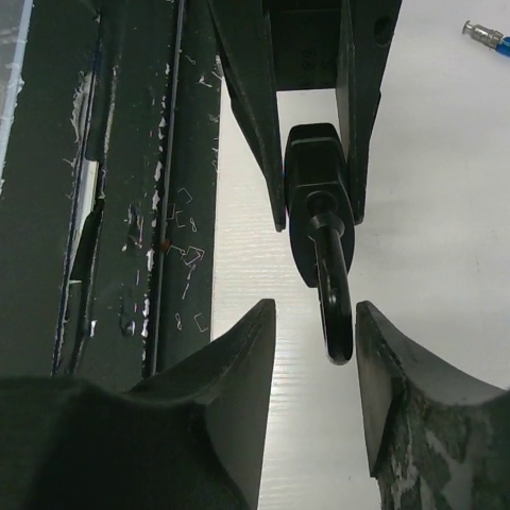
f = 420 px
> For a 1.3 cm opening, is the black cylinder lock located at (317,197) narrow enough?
no
